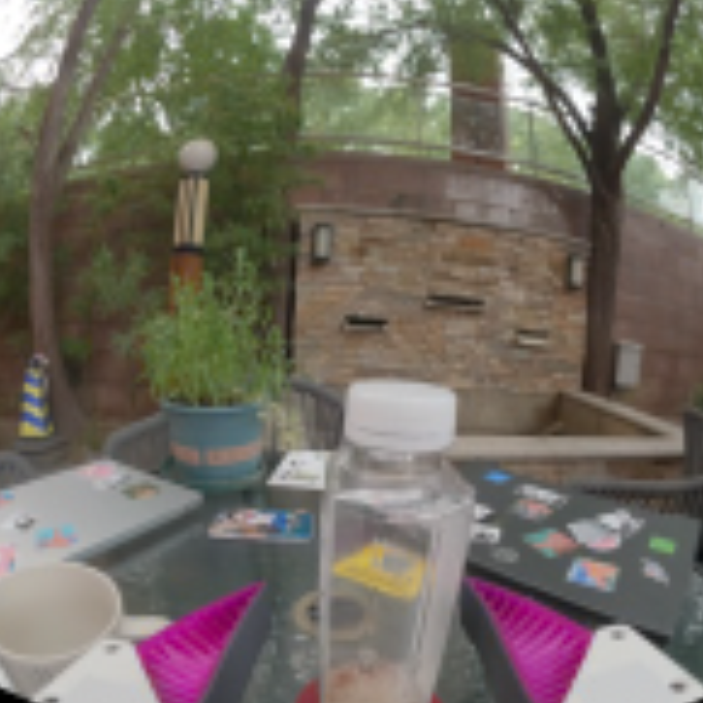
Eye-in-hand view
Q: For this image, is the white cup at x=46, y=618 less than 0.089 m away from the camera?
Options: No | Yes
A: No
Q: The potted plant at x=215, y=370 nearer to the lens than the brick wall at x=477, y=278?
Options: Yes | No
A: Yes
Q: Distance of the closed laptop at x=65, y=511 from the lens? Measure in m. A rough figure will do.
A: 0.4 m
